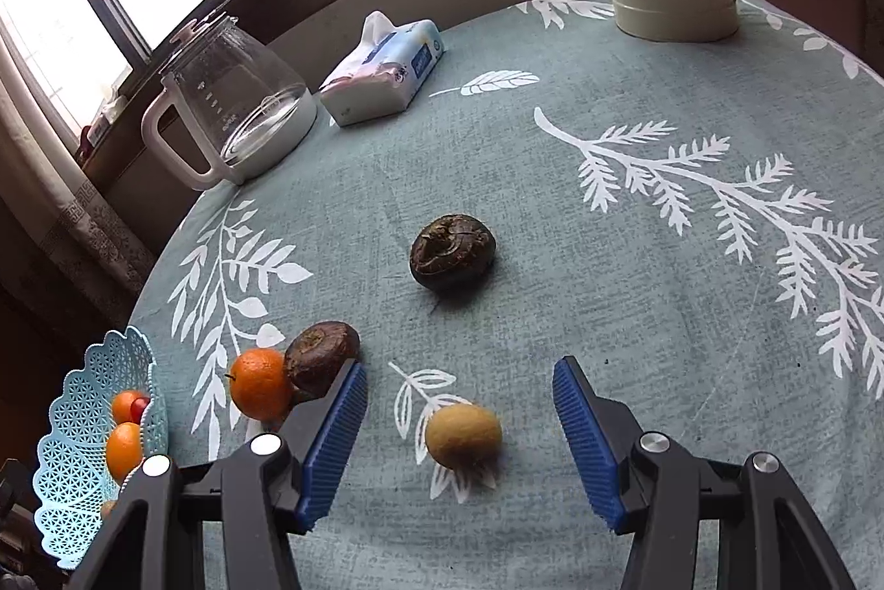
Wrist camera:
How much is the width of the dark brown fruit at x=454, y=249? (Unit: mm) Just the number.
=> 44
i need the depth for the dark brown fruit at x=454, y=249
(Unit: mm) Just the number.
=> 190
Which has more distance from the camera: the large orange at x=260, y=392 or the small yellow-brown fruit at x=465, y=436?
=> large orange
